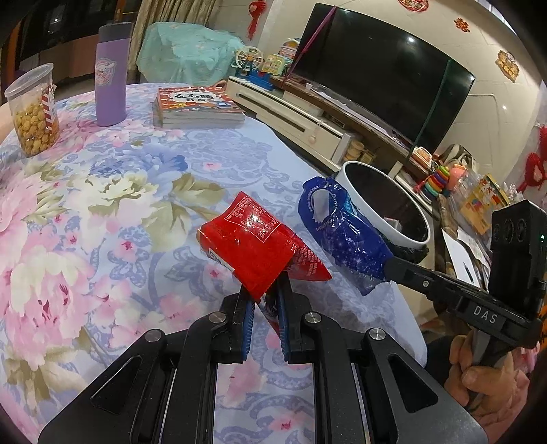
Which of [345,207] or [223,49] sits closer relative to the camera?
[345,207]

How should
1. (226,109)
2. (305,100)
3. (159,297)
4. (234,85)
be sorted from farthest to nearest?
(234,85)
(305,100)
(226,109)
(159,297)

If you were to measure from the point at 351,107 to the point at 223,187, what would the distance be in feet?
4.412

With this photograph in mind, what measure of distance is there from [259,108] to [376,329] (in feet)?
5.537

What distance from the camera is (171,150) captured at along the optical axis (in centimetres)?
27.1

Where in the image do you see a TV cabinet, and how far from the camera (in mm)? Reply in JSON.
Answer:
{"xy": [308, 116], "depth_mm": 1243}

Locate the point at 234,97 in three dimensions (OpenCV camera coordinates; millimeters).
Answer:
(-248, -1099, 1579)

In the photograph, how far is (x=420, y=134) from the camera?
2.792 ft

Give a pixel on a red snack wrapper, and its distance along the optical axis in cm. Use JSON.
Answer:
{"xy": [252, 246], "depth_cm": 10.1}

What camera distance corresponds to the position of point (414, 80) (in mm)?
787

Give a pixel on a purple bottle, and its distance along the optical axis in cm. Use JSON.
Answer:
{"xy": [110, 75], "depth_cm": 20.8}

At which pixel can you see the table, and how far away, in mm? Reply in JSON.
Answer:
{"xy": [102, 205], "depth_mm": 172}

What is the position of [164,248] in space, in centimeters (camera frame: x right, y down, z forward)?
(-8.6, 2.1, 17.0)

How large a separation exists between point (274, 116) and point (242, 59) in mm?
703

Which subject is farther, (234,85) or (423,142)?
(234,85)

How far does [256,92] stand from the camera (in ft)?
4.638

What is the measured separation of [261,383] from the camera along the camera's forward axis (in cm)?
12.1

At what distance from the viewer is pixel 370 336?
6.1 cm

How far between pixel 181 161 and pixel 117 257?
0.158m

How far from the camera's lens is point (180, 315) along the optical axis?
0.461ft

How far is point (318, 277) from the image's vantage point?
0.124 m
